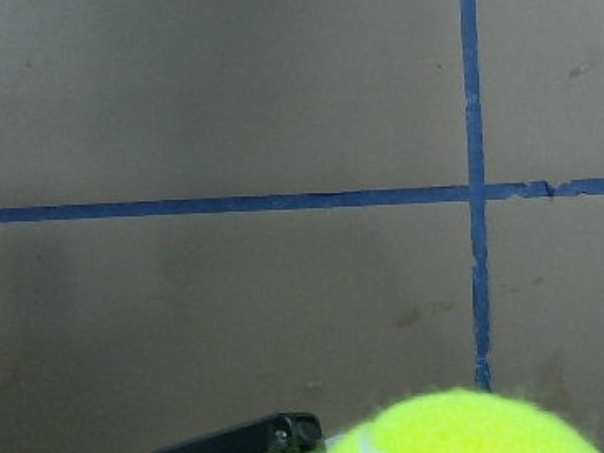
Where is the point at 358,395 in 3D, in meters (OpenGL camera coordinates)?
(0.036, -0.108, -0.490)

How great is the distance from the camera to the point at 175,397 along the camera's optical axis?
0.526 m

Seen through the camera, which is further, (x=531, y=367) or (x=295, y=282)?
(x=295, y=282)

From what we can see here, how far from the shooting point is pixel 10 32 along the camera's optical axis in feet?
1.963

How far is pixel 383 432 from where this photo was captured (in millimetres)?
137

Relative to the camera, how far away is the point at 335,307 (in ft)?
1.644

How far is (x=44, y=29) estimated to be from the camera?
0.590 m

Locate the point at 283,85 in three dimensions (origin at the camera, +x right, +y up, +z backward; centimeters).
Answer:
(-1.2, 9.6, -53.0)

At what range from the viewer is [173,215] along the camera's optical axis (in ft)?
1.779

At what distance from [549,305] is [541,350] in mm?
28

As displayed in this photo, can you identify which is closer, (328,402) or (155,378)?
(328,402)

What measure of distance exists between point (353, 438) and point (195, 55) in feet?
1.477

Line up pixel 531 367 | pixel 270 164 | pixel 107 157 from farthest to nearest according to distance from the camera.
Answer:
pixel 107 157, pixel 270 164, pixel 531 367

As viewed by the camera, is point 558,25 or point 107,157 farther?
point 107,157

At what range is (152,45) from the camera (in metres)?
0.563

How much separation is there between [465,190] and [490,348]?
0.101 meters

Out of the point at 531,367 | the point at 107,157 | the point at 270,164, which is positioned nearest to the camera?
the point at 531,367

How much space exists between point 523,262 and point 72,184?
31.9cm

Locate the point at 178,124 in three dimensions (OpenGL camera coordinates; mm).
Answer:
(-85, 71, -550)

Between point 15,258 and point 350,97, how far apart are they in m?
0.265

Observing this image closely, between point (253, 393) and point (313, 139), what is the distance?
0.173m

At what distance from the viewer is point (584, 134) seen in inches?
18.36

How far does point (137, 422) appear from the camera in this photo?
20.92 inches
